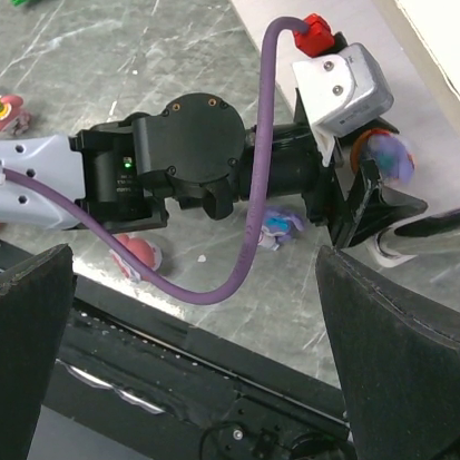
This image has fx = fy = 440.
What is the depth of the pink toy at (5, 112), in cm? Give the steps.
Real size ≈ 4.2 cm
Edges: (4, 131), (7, 95)
Size in the image = sqrt((7 - 4)^2 + (131 - 95)^2) = 36 px
Distance from the camera = focal length * real size / size in the image = 440 * 4.2 / 36 = 51.3 cm
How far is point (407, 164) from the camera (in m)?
0.35
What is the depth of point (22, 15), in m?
0.59
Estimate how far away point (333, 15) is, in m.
0.44
